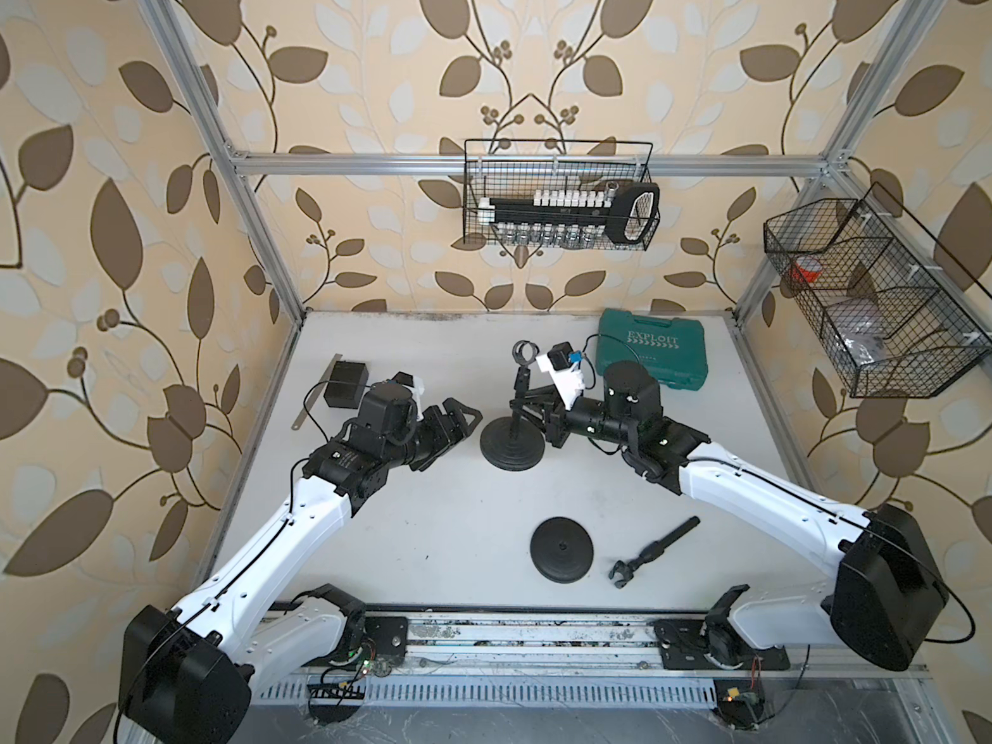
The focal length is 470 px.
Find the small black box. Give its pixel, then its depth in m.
(345, 376), 1.061 m
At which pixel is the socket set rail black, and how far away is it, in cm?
(548, 217), 86.0 cm
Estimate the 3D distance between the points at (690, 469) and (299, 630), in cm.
51.0
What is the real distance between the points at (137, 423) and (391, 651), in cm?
53.3
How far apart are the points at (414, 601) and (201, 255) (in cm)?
74.0
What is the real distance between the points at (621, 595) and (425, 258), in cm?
82.4
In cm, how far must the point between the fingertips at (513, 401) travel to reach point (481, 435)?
9.9
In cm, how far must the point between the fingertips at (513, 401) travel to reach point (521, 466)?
10.8
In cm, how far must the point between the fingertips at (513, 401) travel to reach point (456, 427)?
11.0
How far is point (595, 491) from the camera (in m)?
0.923
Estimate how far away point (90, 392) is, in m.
0.633
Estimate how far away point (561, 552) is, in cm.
83.2
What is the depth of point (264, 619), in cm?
45.4
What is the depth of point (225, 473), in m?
0.955
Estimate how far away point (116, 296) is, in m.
0.685
